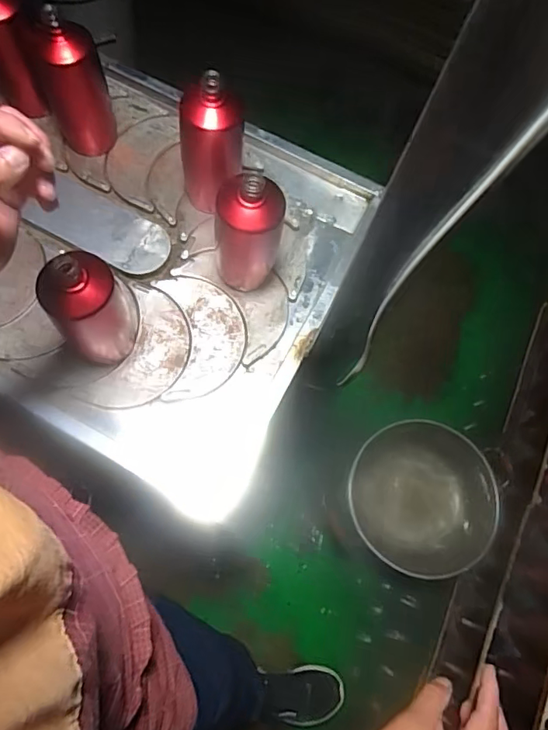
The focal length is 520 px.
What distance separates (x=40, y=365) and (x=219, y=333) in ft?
0.77

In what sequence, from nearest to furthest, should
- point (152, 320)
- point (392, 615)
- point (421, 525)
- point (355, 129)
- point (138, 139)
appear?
point (152, 320) → point (138, 139) → point (421, 525) → point (392, 615) → point (355, 129)

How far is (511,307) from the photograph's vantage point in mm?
1624

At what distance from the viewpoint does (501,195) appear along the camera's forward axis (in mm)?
1454

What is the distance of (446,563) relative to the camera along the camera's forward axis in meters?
1.17

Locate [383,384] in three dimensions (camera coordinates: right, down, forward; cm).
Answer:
(29.6, 5.1, 141.8)

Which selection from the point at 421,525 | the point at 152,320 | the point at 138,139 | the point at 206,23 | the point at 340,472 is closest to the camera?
the point at 152,320

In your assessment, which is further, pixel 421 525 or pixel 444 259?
pixel 444 259

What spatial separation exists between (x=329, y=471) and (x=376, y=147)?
4.594 ft

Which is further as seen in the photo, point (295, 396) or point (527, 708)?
point (295, 396)

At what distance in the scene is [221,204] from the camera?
1.849 ft

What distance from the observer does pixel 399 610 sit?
146.1 cm

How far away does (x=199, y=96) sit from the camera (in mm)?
596

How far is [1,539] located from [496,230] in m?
1.57

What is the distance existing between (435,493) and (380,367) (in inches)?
14.13

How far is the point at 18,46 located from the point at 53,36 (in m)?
0.09

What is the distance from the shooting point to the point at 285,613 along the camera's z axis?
123.1cm

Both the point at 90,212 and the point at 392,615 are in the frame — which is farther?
the point at 392,615

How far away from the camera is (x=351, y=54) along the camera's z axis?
1.76 metres

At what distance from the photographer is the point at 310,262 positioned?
2.496ft

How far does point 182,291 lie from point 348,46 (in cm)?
147.0

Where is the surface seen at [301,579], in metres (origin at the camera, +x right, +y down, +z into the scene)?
(0.064, 0.499, 1.238)

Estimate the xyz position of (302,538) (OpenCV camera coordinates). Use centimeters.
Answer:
(6.8, 41.7, 127.1)
